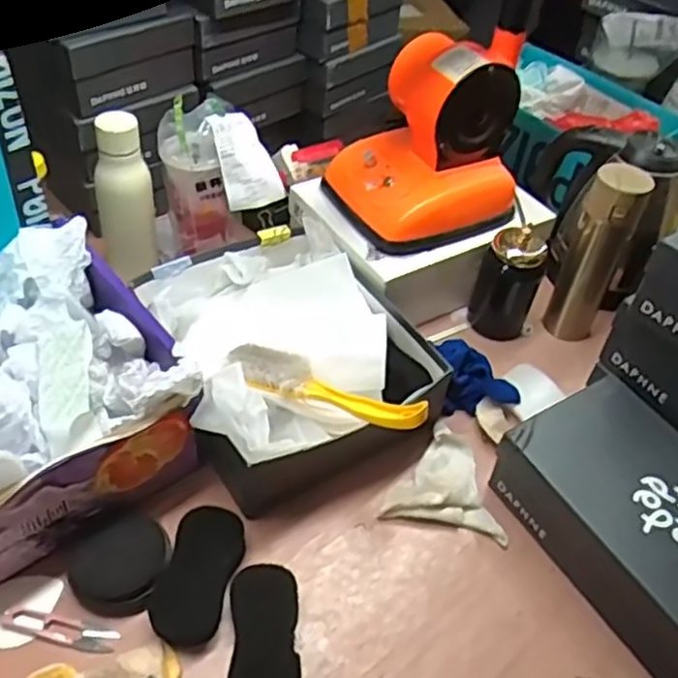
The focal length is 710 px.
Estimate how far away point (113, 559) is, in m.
0.643
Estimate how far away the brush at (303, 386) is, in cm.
73.6
